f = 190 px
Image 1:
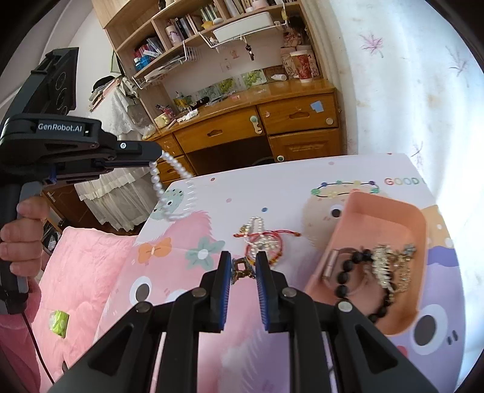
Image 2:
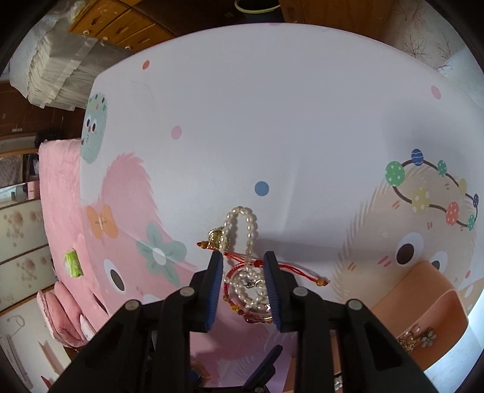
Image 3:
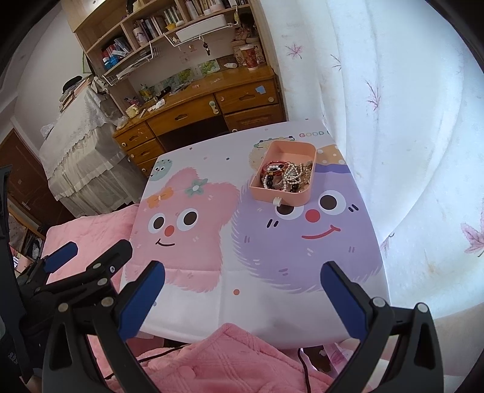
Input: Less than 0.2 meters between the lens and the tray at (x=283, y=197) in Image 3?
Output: Nope.
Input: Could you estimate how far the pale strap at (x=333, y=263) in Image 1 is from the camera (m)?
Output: 0.195 meters.
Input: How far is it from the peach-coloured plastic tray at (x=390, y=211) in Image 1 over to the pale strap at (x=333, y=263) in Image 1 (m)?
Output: 0.125 meters.
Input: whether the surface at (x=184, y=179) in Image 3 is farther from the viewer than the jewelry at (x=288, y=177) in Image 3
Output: Yep.
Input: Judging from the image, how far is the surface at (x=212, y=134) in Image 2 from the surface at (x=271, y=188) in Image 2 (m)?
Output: 0.062 meters.
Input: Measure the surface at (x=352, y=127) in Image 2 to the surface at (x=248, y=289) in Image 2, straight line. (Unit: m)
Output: 0.153 meters.
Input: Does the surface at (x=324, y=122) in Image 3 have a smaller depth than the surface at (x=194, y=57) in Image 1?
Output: Yep.
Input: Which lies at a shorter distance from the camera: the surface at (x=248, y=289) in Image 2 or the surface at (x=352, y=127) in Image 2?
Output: The surface at (x=352, y=127) in Image 2.
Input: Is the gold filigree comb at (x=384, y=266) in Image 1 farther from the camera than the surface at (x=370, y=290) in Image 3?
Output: Nope.
